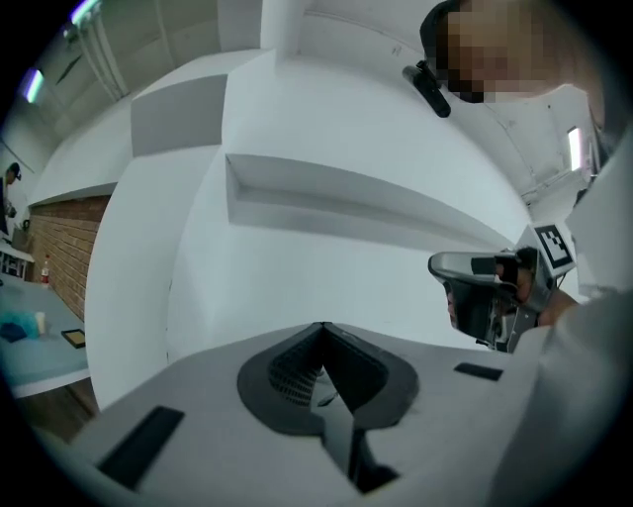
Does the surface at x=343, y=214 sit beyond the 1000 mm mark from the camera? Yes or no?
No
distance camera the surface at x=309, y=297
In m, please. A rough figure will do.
It's roughly 0.44 m from the lens.
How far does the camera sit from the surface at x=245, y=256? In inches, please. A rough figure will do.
I'd say 17 in.
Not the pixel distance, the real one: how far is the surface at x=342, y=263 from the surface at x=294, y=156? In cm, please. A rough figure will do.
~35 cm
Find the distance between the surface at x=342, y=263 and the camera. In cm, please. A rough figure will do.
49 cm from the camera.
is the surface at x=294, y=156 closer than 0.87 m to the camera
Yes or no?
Yes
